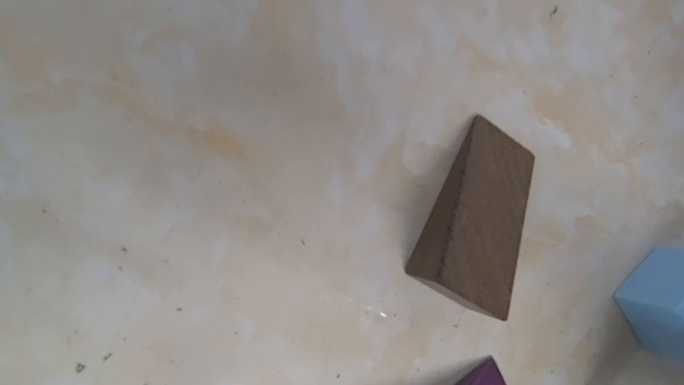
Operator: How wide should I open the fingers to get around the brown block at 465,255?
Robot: Probably around 3.1 cm.
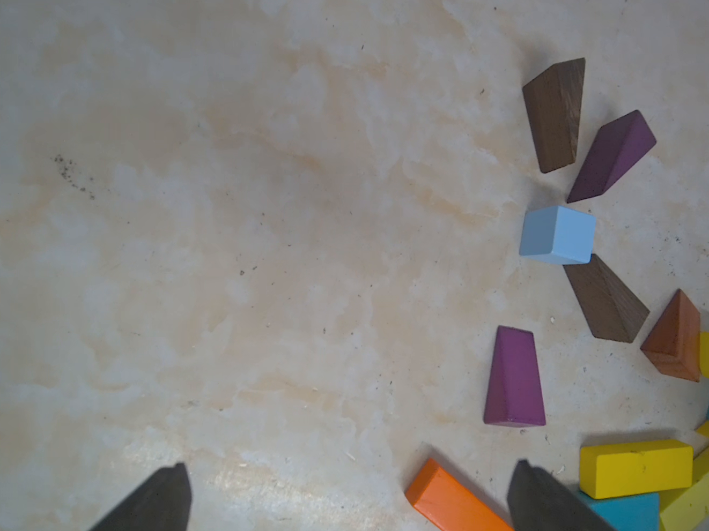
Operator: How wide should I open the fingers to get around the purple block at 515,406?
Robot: Probably around 3.2 cm.
